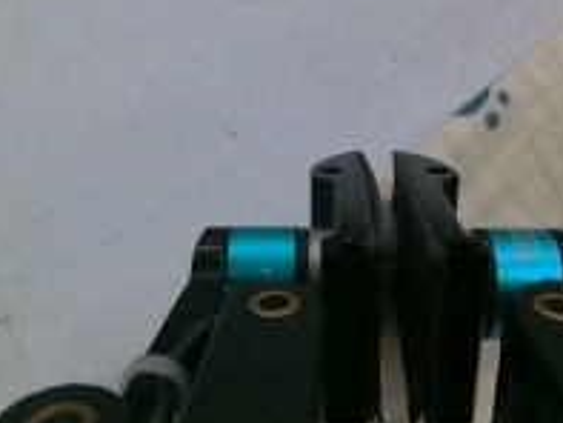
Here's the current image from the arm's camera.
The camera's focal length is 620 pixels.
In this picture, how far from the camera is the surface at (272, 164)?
Around 7.6 in.
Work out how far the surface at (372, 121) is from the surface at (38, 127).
I'd say 4.3 in.
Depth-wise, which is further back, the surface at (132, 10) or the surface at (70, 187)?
My answer is the surface at (132, 10).
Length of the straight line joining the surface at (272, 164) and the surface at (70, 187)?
Around 2.4 in, point to point.
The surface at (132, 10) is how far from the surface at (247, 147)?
About 3.3 in.
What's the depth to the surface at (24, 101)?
8.3 in, roughly.
